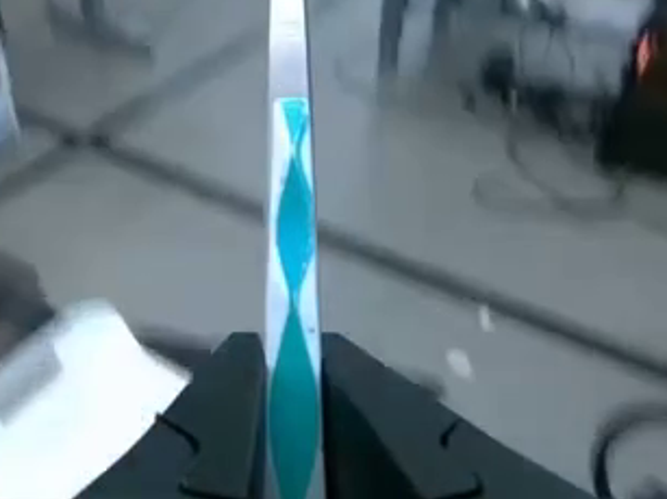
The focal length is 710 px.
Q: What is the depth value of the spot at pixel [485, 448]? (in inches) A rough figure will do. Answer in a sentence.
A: Along the camera's viewing axis, the spot at pixel [485, 448] is 3 inches out.
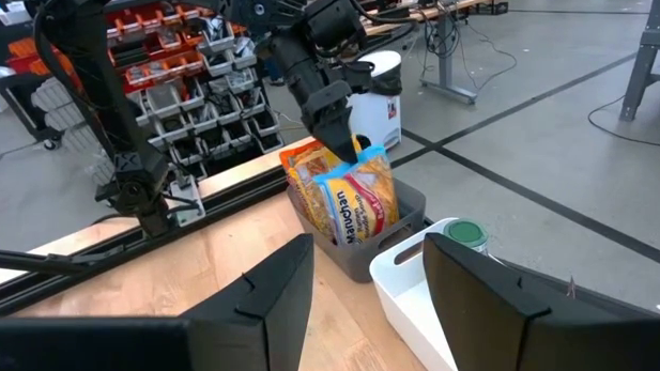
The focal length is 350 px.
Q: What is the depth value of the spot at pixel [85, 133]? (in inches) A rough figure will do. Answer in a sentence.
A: Along the camera's viewing axis, the spot at pixel [85, 133] is 94 inches out.
